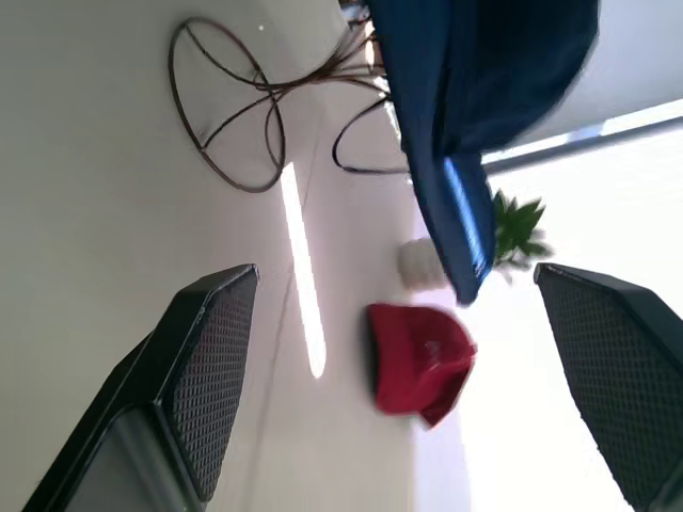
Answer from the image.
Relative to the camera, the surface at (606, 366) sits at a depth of 7.6 cm.
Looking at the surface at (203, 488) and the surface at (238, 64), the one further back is the surface at (238, 64).
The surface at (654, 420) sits 6.5 cm from the camera.
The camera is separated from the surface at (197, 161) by 29.8 cm.
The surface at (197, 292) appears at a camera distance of 7.6 cm.
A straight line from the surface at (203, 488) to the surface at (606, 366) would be 7.4 cm long.
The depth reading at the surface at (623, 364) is 7.1 cm.
